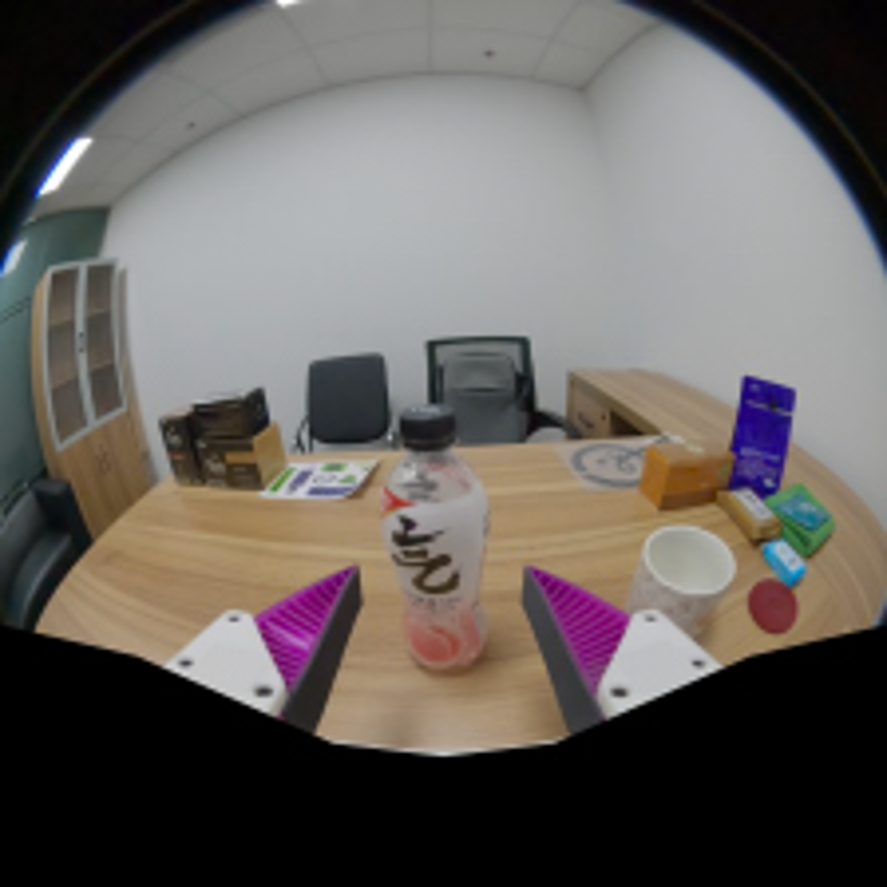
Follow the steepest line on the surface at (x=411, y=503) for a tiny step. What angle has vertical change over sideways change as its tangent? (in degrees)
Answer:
58
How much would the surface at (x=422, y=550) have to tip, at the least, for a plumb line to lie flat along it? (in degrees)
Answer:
1
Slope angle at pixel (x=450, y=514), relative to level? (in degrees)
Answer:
68
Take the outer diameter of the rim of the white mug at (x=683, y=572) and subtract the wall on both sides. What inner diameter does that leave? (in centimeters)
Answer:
8.8
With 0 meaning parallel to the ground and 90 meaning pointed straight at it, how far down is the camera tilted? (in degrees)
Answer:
22
